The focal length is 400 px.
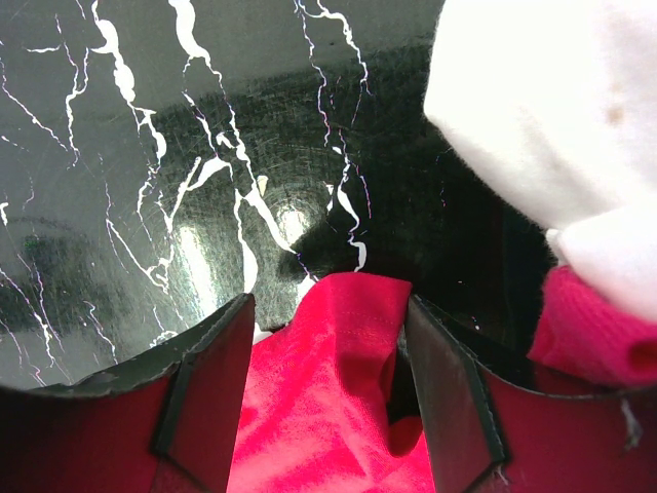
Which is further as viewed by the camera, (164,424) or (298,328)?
(298,328)

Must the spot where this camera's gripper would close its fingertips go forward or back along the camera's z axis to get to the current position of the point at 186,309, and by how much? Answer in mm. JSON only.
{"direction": "forward", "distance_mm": 34}

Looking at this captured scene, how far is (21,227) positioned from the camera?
0.637ft

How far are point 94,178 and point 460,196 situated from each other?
0.15 metres

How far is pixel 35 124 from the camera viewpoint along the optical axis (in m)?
0.17

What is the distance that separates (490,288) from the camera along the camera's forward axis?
14.2 centimetres

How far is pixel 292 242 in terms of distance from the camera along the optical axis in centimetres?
15.7

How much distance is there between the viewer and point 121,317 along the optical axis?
0.20 meters

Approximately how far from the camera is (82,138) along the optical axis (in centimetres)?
16.7

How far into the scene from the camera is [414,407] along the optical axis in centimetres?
16.7

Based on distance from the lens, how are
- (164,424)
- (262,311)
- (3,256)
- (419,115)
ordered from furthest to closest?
1. (3,256)
2. (262,311)
3. (419,115)
4. (164,424)

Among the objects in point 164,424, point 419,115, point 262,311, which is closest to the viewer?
point 164,424

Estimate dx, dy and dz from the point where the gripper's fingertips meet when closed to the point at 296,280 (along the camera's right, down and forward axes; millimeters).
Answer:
(-13, -7, 13)

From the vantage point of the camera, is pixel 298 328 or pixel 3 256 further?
pixel 3 256

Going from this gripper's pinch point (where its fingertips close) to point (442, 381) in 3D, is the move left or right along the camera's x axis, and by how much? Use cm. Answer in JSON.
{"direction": "right", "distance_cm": 2.9}

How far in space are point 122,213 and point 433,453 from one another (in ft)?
0.51

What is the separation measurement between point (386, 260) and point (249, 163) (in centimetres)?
6.2

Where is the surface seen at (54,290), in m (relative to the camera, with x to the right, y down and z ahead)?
(-0.141, 0.020, 0.202)

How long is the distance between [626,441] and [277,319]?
5.52 inches

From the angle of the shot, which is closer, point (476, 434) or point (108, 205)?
point (476, 434)

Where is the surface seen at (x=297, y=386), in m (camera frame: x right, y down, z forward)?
(-0.014, 0.055, 0.162)

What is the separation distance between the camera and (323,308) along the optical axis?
0.15 metres

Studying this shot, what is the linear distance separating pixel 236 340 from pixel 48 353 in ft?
0.55

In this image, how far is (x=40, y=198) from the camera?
185 mm

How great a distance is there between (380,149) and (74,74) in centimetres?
12.6

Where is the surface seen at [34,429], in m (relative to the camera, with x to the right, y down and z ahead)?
(-0.034, 0.020, 0.045)

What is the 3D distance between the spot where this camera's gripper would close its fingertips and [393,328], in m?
0.03
